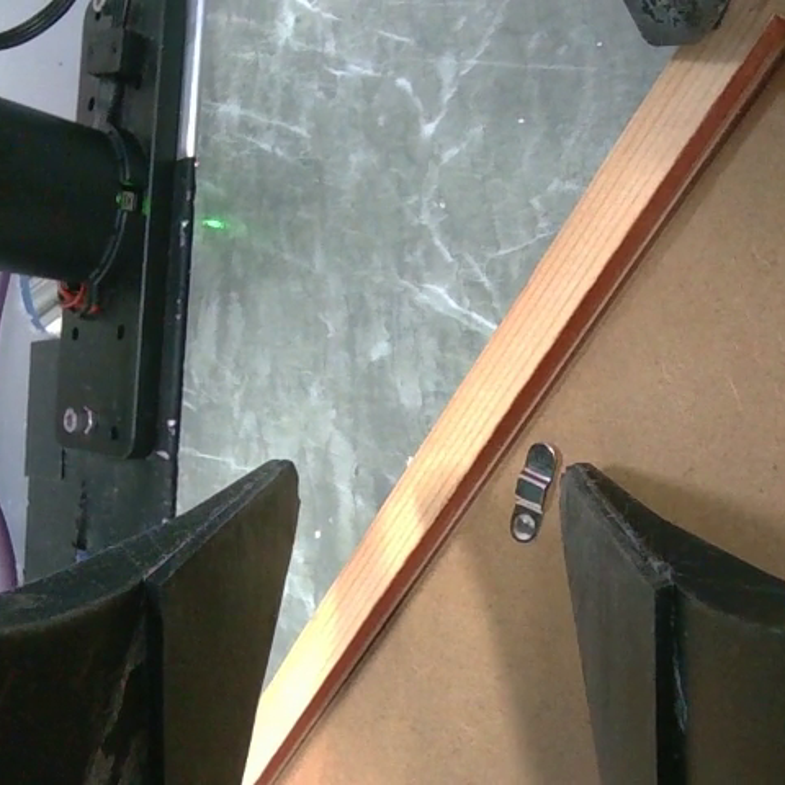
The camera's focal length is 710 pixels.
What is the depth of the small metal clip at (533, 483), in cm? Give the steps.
Real size: about 2.3 cm
Endpoints: (517, 539), (546, 444)
Size in pixels = sqrt((546 - 517)^2 + (539 - 444)^2) = 99 px
Distance = focal length * real size / size in pixels = 710 * 2.3 / 99 = 16.5 cm
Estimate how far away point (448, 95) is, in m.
0.197
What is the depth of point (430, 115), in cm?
20.0
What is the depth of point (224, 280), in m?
0.258
